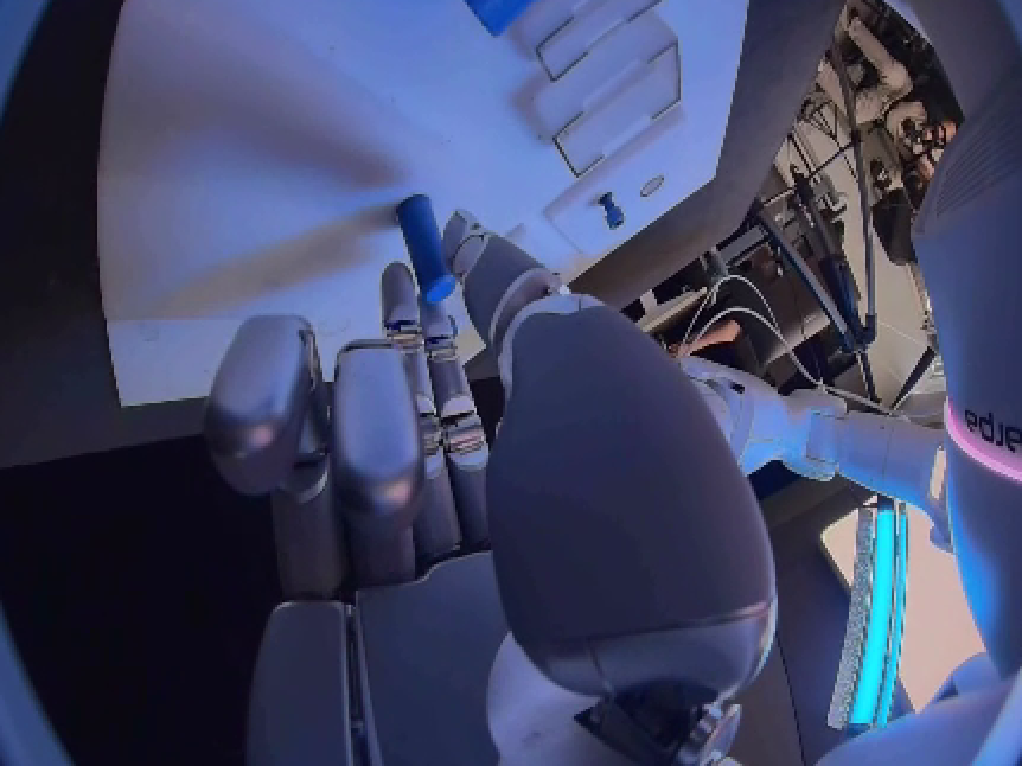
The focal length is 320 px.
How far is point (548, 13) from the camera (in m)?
0.086
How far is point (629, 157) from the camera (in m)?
0.186
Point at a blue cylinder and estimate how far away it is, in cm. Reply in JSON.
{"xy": [418, 221], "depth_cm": 12.9}
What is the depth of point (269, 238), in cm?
11.2
